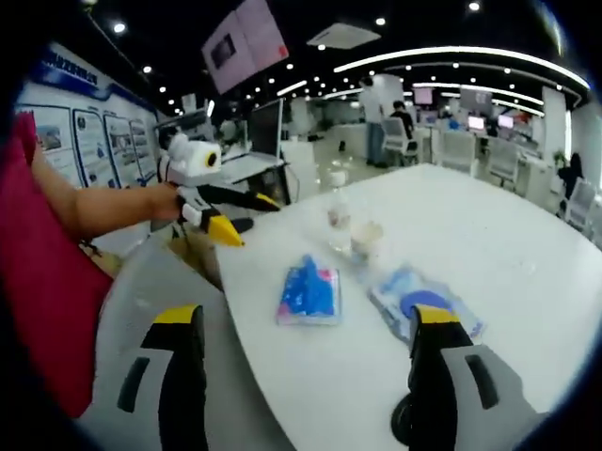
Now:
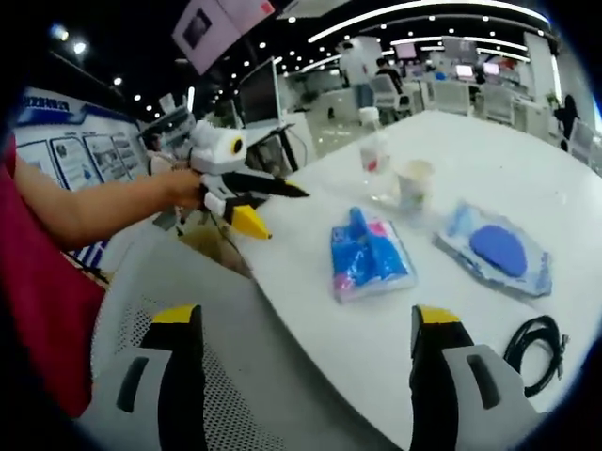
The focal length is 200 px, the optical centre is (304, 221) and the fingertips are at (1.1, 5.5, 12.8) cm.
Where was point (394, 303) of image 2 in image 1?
[318, 334]
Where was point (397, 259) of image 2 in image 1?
[330, 302]
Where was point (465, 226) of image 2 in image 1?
[400, 288]
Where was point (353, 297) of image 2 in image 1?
[287, 322]
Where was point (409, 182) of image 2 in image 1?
[357, 244]
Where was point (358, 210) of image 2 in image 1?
[310, 258]
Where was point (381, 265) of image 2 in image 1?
[316, 304]
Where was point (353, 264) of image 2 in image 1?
[297, 297]
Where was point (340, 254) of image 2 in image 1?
[290, 288]
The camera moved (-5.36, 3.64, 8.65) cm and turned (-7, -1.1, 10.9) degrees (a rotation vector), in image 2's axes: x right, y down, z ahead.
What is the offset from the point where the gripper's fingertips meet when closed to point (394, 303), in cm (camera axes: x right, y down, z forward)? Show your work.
In image 1: (318, 334)
Lens distortion: too large to triangulate
Depth ≈ 21.0 cm
Right of the camera ≈ 10.8 cm
Down from the camera ≈ 9.8 cm
Offset = (right, down, depth) − fingertips = (10.8, 9.8, 21.0) − (1.1, 5.5, 12.8) = (9.7, 4.3, 8.2) cm
Would the fingertips close on that exact spot? no
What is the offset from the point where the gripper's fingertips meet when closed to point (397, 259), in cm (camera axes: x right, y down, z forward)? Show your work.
In image 1: (330, 302)
Lens distortion: too large to triangulate
Depth ≈ 23.6 cm
Right of the camera ≈ 12.0 cm
Down from the camera ≈ 4.9 cm
Offset = (right, down, depth) − fingertips = (12.0, 4.9, 23.6) − (1.1, 5.5, 12.8) = (10.9, -0.6, 10.8) cm
Would the fingertips close on that exact spot? no
